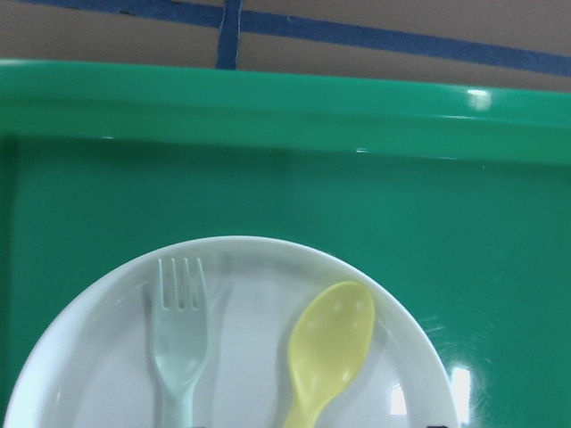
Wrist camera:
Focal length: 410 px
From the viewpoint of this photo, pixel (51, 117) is 16.6 cm away.
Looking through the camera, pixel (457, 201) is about 19.6 cm away.
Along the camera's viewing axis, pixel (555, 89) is 20.0 cm out.
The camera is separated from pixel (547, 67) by 19.9 cm.
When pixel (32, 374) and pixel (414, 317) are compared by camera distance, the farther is pixel (414, 317).
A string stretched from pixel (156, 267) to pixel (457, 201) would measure 14.0 cm.
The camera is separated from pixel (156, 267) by 17.2 cm.
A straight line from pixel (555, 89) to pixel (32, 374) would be 26.5 cm long.
